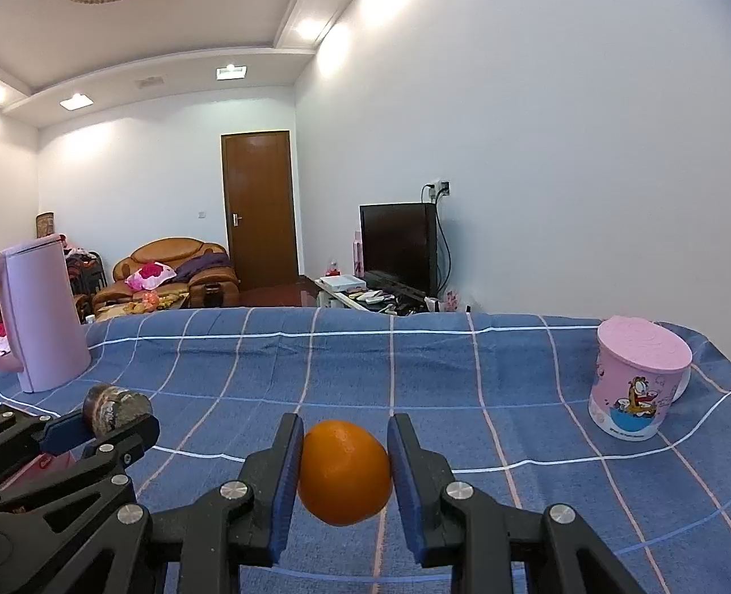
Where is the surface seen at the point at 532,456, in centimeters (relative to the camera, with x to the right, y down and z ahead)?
(13.1, 11.8, 22.6)

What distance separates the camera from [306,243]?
4.248 m

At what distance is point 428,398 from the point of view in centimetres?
32.3

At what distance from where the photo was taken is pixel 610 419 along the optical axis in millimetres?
238

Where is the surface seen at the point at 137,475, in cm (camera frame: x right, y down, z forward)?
(-17.9, 13.6, 20.3)

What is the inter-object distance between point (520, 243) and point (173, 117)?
13.814 ft

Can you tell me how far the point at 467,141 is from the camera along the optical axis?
4.630ft

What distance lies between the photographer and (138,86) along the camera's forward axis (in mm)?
2847

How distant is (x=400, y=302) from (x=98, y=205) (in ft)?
12.689

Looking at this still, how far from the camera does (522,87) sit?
1.042 metres

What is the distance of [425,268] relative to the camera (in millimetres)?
1639

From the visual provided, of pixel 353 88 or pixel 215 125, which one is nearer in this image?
pixel 353 88

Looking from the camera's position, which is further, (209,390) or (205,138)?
(205,138)

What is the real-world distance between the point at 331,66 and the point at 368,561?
346.3cm

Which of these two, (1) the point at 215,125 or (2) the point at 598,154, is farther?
(1) the point at 215,125

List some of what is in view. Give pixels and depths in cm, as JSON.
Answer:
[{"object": "pink lidded cartoon cup", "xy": [636, 379], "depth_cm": 21.3}]

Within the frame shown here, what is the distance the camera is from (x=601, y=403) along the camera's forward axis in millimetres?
251

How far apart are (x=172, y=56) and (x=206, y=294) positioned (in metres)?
2.538
